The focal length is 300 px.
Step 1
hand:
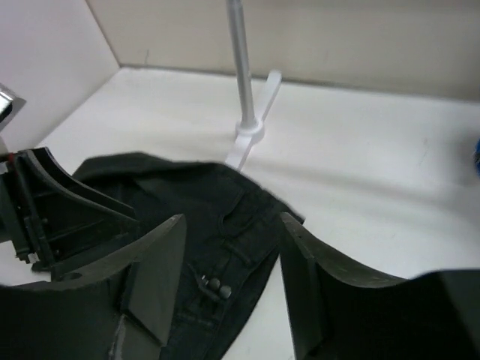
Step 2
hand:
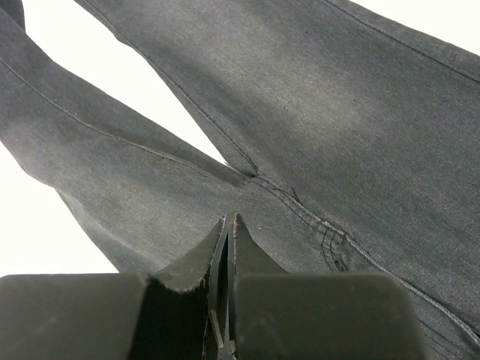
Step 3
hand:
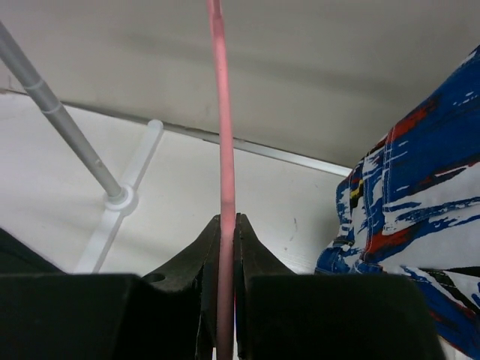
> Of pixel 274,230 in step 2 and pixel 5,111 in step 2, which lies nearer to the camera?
pixel 274,230 in step 2
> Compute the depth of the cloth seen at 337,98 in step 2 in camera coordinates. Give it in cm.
24.7
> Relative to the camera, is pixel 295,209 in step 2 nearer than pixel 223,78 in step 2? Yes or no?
yes
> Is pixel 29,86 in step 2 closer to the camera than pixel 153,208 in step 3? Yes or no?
yes
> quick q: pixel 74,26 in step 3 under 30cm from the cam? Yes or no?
no
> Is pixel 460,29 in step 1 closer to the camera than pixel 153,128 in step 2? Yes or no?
no
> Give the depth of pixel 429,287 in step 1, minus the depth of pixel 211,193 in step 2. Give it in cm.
-20.3
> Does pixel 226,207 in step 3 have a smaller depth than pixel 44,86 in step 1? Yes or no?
yes
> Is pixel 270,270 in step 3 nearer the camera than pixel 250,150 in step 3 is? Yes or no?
yes
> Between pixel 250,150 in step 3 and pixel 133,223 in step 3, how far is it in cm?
27.0
